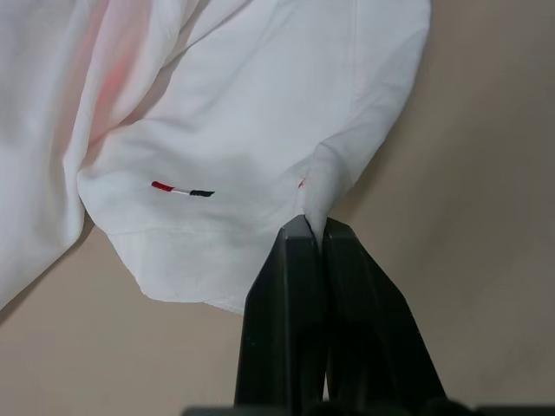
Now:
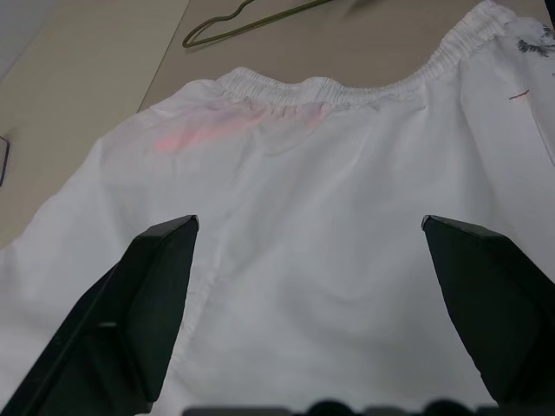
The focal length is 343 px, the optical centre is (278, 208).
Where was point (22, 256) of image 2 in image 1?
out of view
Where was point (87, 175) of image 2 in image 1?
out of view
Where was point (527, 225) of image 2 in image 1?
out of view
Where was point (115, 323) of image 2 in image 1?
on the gripper
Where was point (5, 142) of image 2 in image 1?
out of view
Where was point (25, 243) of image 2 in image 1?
out of view
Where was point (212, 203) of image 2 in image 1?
out of view
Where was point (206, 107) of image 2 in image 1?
out of view
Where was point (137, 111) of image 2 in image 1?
out of view
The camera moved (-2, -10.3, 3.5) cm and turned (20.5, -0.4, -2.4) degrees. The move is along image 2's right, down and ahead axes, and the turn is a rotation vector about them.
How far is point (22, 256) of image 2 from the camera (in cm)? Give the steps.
In image 1: out of view, so can't triangulate
Estimated depth ≈ 31.2 cm
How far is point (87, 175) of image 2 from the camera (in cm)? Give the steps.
In image 1: out of view, so can't triangulate
Estimated depth ≈ 32.3 cm
